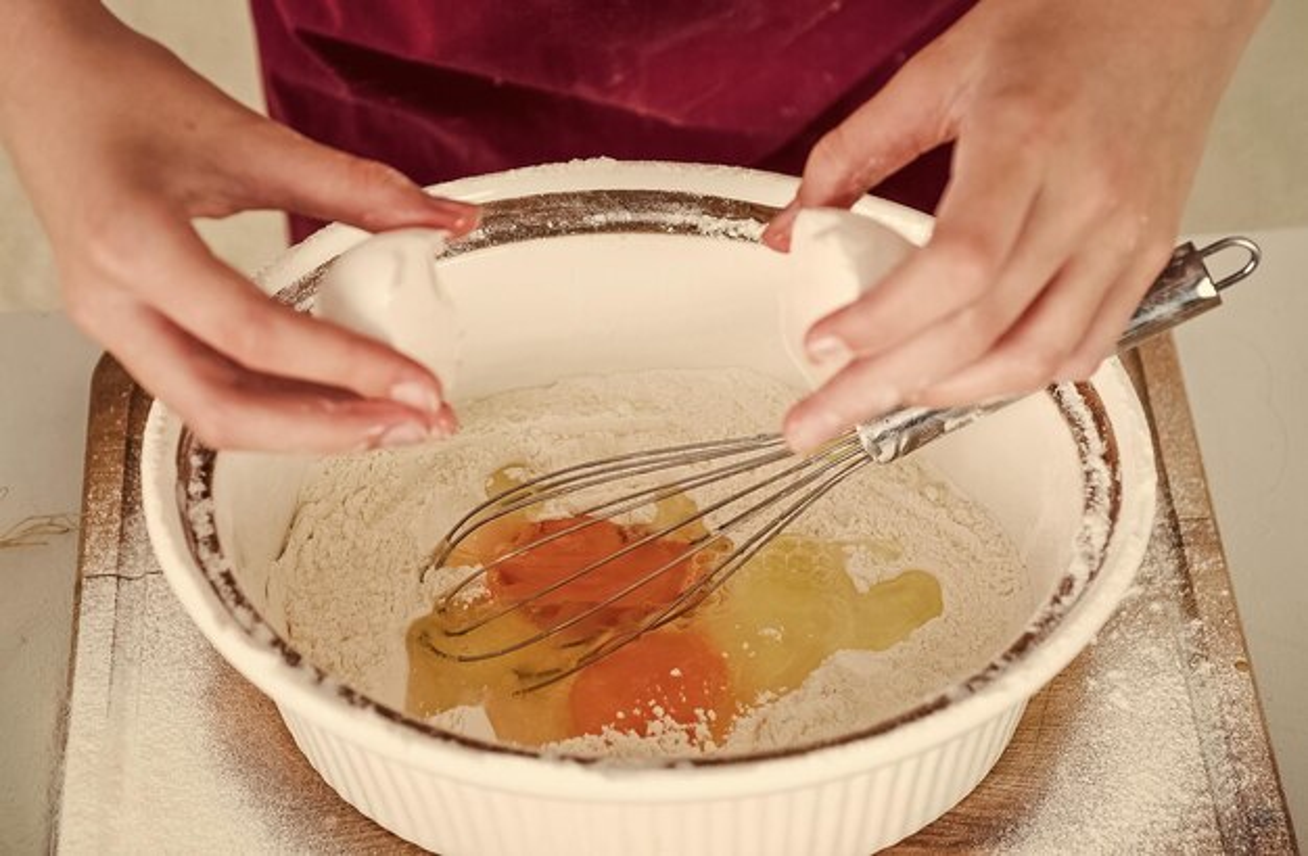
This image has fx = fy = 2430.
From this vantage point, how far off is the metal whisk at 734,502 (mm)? approx. 718 mm
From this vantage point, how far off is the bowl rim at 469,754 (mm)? approx. 589 mm
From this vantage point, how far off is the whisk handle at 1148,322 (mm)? approx. 630 mm
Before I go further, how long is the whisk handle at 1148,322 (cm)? approx. 11.5 cm
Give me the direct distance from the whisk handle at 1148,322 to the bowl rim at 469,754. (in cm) approx. 20.7 cm
